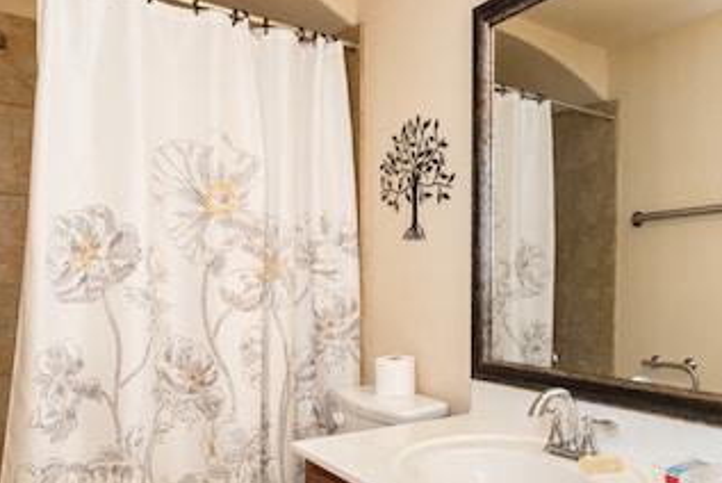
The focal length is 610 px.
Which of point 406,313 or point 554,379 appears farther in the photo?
point 406,313

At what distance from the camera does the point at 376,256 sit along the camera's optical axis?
2366mm

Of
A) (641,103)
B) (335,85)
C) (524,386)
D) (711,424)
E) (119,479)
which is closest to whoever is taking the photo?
(711,424)

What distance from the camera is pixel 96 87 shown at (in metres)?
2.09

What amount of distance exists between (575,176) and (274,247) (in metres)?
1.13

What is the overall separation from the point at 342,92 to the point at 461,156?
2.23 ft

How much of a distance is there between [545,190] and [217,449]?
4.48ft

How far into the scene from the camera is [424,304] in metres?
2.07

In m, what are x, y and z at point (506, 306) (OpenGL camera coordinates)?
(0.43, -0.19, -1.71)

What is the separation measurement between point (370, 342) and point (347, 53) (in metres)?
1.22

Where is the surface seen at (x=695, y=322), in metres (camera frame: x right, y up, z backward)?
(0.70, -0.17, -1.15)

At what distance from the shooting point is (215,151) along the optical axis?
86.2 inches

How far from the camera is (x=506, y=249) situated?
5.64 feet

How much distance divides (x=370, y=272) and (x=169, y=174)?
75 centimetres

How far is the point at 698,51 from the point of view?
47.3 inches

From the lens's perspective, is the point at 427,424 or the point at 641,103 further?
the point at 427,424

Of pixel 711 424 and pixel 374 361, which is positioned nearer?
pixel 711 424

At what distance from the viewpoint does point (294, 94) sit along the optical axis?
2.37 m

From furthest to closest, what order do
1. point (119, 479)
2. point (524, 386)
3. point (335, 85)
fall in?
point (335, 85) > point (119, 479) > point (524, 386)

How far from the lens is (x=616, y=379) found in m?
1.30

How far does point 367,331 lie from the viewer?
95.1 inches

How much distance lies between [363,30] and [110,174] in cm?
109

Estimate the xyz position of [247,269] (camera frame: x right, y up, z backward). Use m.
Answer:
(-0.35, -0.10, -2.19)
